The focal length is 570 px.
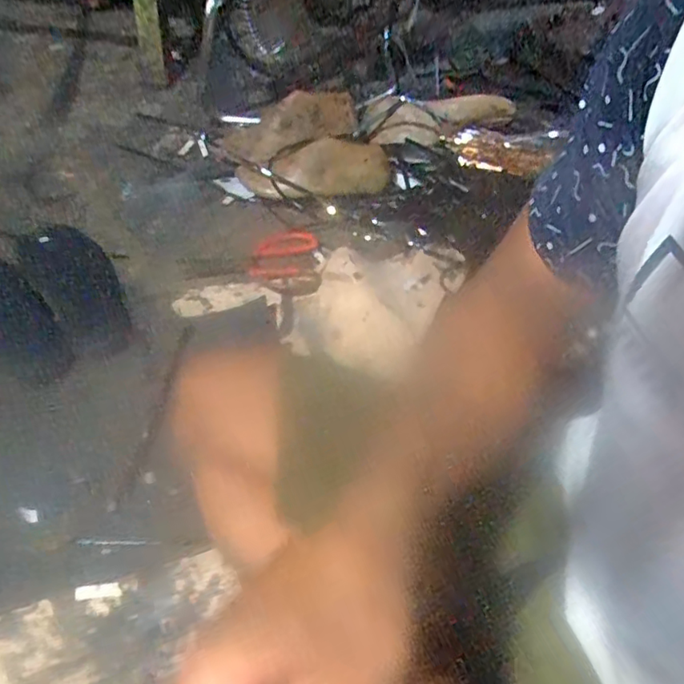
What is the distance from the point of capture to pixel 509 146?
34.55 inches

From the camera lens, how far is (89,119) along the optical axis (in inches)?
33.24

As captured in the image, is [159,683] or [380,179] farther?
[380,179]

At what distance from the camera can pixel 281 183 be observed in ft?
2.794

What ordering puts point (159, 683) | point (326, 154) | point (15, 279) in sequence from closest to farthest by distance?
point (159, 683)
point (15, 279)
point (326, 154)

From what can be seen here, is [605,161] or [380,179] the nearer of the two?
[605,161]

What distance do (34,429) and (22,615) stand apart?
0.615 feet

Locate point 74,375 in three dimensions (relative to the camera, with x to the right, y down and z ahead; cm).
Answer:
(-28.2, 3.5, 60.5)

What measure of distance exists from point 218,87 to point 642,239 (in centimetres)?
85.9

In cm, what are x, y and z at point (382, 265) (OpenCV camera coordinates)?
(5.4, -10.3, 77.0)

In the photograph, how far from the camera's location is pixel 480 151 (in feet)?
2.904

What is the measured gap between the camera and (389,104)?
929mm

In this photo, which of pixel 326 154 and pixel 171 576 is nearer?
pixel 171 576

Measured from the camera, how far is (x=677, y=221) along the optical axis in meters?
0.229

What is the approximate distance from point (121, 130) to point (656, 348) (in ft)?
2.802

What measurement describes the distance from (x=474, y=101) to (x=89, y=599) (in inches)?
34.10

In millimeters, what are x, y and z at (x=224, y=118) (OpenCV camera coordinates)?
(-200, -381, 976)

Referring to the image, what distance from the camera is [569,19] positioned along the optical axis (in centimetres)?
99.0

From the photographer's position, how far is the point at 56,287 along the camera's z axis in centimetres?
63.9

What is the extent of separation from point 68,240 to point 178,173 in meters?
0.209

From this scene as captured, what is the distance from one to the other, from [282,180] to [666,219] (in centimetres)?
68.5

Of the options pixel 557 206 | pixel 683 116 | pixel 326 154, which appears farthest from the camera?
pixel 326 154

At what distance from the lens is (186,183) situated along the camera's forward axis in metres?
0.852
